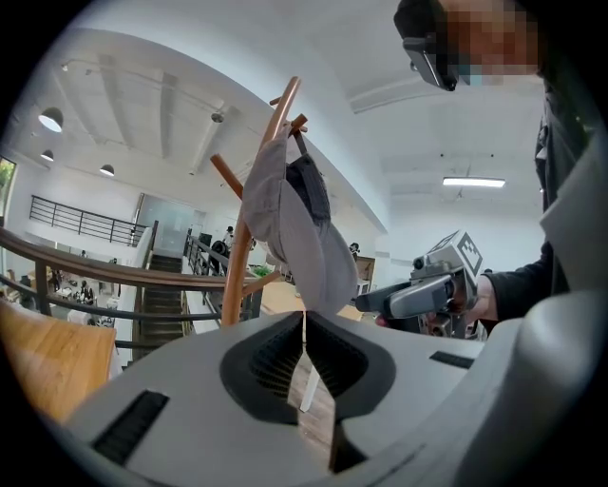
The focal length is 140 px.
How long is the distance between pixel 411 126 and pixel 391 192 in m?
1.953

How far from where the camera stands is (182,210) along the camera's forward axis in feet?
16.881

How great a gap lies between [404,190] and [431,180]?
0.759m

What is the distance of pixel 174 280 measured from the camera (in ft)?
1.697

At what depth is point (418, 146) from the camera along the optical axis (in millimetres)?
1865

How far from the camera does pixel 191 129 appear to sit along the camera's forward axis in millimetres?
2367

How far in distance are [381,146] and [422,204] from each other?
6.360ft

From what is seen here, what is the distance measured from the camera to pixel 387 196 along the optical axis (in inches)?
119.56

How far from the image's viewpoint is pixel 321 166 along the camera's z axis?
1340 mm

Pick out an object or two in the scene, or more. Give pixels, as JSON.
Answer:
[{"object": "grey cap", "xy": [298, 224]}]

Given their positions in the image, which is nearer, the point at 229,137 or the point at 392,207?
the point at 229,137

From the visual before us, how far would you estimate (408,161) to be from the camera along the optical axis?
90.12 inches

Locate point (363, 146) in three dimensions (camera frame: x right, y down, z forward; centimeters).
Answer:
(87.9, -146.6, 187.8)

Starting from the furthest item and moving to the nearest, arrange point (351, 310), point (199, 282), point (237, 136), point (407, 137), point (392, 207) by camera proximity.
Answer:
point (392, 207) > point (237, 136) > point (407, 137) > point (351, 310) > point (199, 282)

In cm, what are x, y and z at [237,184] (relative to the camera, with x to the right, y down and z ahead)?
(-11.7, -9.9, 22.0)

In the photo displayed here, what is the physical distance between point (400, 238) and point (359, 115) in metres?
2.895

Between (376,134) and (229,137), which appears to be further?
(229,137)

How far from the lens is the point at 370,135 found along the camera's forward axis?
2.020 m
